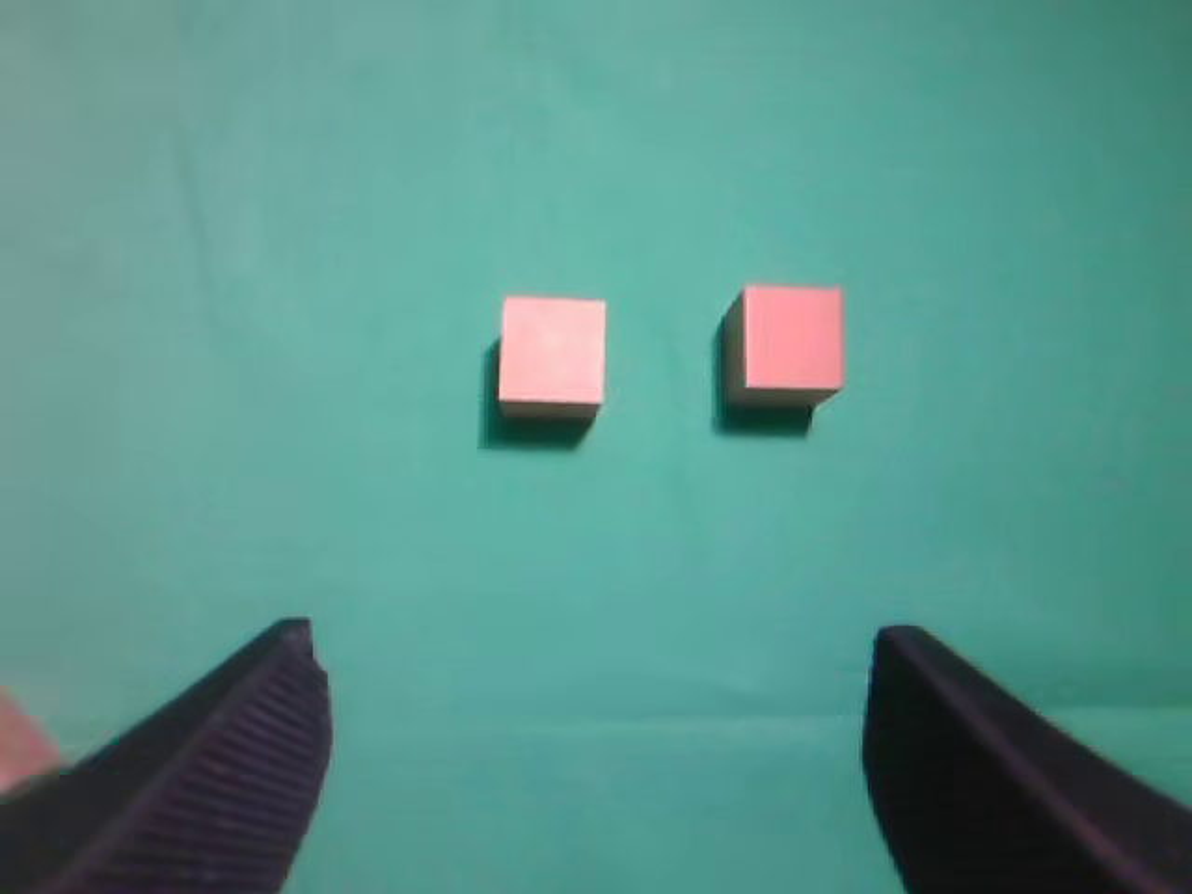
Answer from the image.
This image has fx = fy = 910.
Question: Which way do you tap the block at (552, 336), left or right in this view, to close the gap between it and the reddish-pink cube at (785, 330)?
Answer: Right.

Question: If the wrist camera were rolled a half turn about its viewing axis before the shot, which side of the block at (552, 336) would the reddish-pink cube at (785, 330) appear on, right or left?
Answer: Left.

